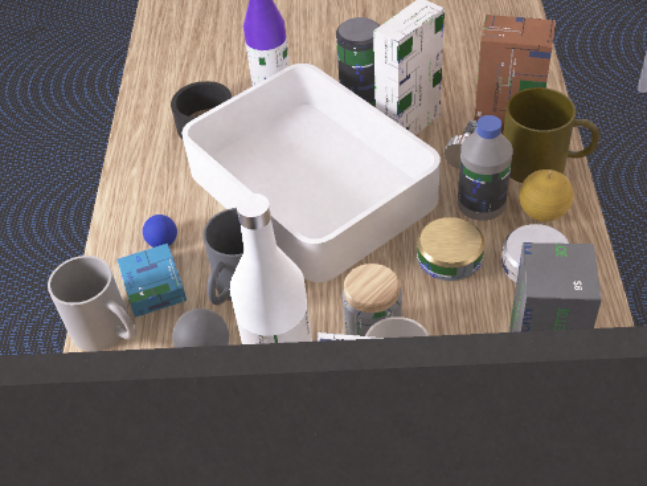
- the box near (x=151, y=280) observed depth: 114 centimetres
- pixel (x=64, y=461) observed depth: 55 centimetres
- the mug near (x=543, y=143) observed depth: 118 centimetres
